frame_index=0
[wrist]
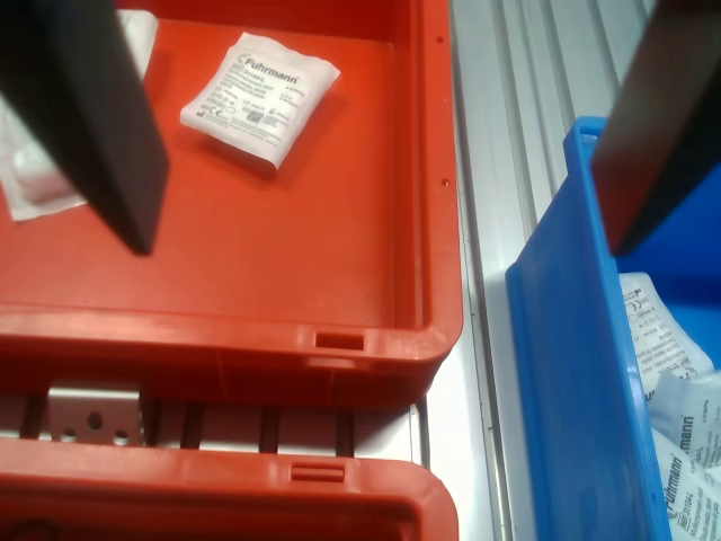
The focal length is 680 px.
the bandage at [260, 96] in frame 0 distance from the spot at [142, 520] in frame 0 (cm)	25.3
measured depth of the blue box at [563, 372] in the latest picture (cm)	32.9
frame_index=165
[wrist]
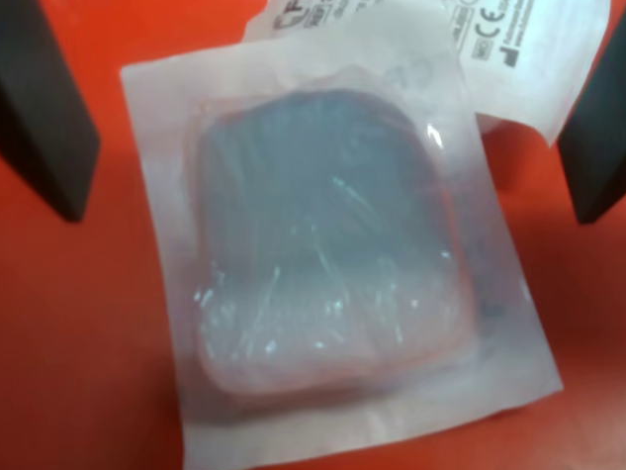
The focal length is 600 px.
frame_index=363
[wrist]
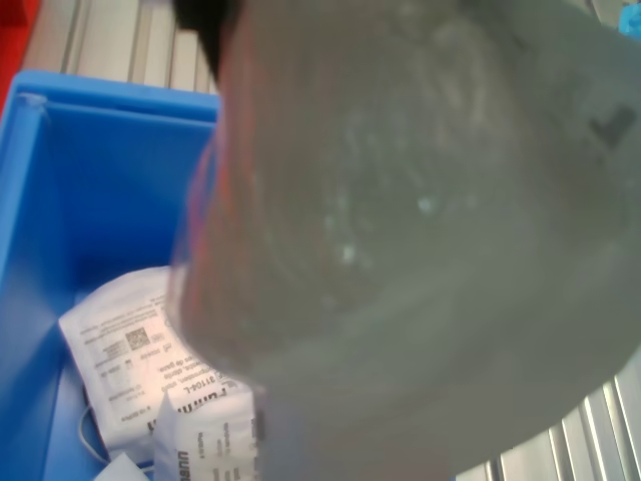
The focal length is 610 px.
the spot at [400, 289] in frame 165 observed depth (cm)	9.4
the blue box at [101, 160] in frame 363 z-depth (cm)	24.6
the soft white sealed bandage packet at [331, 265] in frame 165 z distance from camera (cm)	9.4
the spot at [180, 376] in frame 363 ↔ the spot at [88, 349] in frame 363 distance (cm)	4.1
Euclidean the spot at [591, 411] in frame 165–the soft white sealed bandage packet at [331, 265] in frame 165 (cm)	5.9
